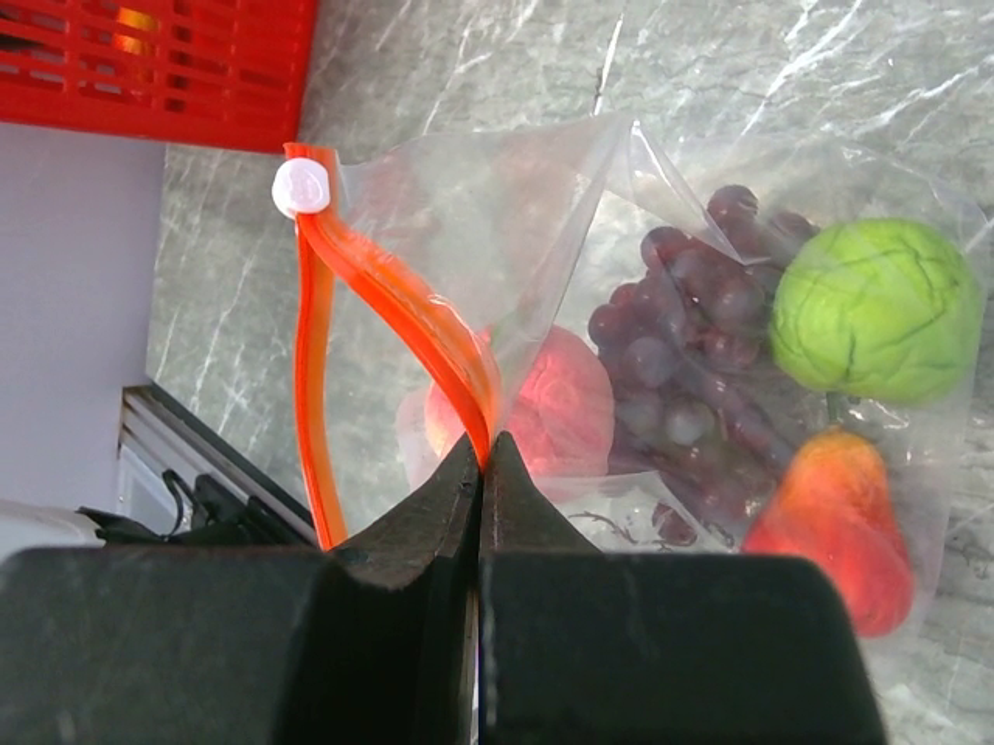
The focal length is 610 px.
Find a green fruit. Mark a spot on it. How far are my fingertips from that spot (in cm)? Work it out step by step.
Where the fingertips would meet: pixel (486, 445), depth ~ 14.9 cm
Green fruit: pixel (878, 309), depth ~ 21.9 cm
Ahead = object depth - fingertip depth = 21.9 - 14.9 = 7.0 cm
Right of the fingertips ~ 13.9 cm
Down from the fingertips ~ -4.0 cm
Straight-line distance = sqrt(ahead**2 + right**2 + down**2) = sqrt(7.0**2 + 13.9**2 + (-4.0)**2) = 16.1 cm
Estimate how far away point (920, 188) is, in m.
0.244
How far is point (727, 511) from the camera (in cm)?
28.4
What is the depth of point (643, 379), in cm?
28.3
